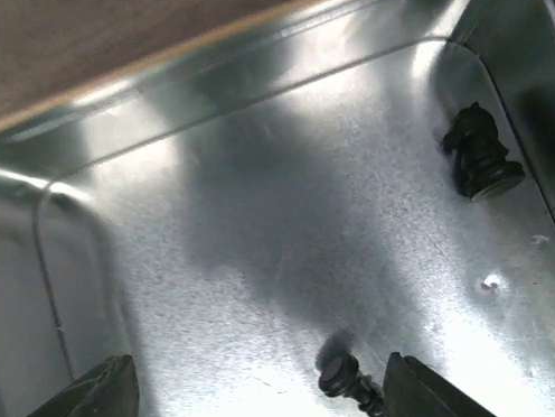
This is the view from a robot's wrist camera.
Input: ok so pixel (130, 45) and pixel (62, 157), which one is further away from the camera in this shot
Tell me briefly.
Output: Pixel (130, 45) is further away.
Input: Can you tell how far pixel (251, 337) is from the camera? Tell me briefly.
Output: 15.7 cm, roughly.
Input: Compute the depth of pixel (22, 341) in camera coordinates. Tell me briefly.
Output: The depth is 13.8 cm.
Input: need distance pixel (382, 346) to pixel (30, 316)
Tell me briefly.
Output: Approximately 12.4 cm.
Input: how far is it pixel (251, 337) to pixel (130, 45)
Tell me briefly.
Output: I'd say 12.7 cm.
Input: Camera-to-pixel (30, 316) range? Tell me briefly.
Output: Pixel (30, 316) sits about 14.8 cm away.
Input: Length of the straight line joining pixel (165, 339) and pixel (62, 157)? Tell me briefly.
Output: 7.6 cm
Input: So how far away from us is pixel (382, 346) in this picture? Tell me briefly.
Output: Maybe 15.2 cm.
